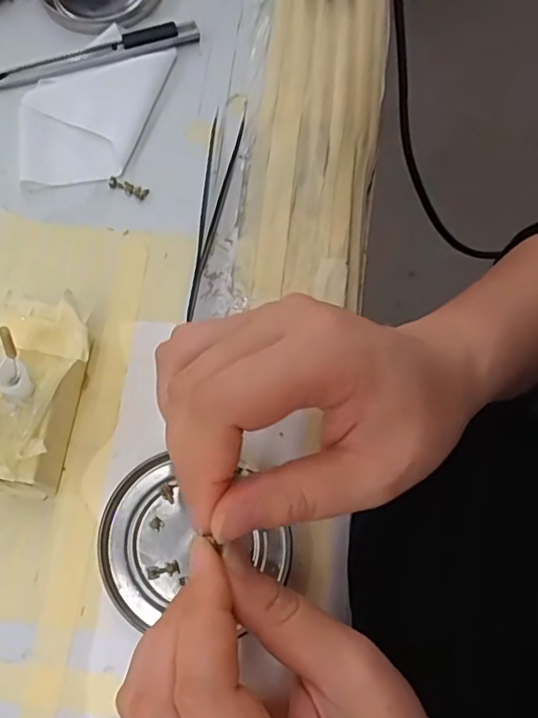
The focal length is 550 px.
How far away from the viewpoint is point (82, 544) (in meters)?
0.227

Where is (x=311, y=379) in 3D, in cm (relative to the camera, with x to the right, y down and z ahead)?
(1.1, 0.6, 16.2)

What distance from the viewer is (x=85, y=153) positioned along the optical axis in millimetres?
298

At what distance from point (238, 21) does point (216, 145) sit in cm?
9.2

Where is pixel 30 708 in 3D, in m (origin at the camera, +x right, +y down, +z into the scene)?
(-0.097, 0.142, 0.204)

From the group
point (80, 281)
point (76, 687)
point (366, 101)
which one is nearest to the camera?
point (76, 687)

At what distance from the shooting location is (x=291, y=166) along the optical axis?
11.75 inches

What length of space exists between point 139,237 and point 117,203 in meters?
0.024

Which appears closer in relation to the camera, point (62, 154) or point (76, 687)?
point (76, 687)

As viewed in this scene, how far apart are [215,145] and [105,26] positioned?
109mm

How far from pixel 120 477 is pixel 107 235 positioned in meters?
0.129

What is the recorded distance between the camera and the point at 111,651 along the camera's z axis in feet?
0.699

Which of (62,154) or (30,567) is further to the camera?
(62,154)

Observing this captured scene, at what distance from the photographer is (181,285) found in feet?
0.908

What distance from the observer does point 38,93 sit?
1.013 ft

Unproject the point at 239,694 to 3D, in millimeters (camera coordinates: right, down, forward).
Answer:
(-8, 89, 140)

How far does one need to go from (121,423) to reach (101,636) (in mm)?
92

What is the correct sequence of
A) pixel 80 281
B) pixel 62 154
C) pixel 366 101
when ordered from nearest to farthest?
pixel 80 281
pixel 62 154
pixel 366 101

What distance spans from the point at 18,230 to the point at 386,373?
21.0 cm

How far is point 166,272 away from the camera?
0.280 metres

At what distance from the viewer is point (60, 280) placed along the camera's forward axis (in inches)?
10.56

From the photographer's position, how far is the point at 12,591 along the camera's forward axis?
0.218 metres
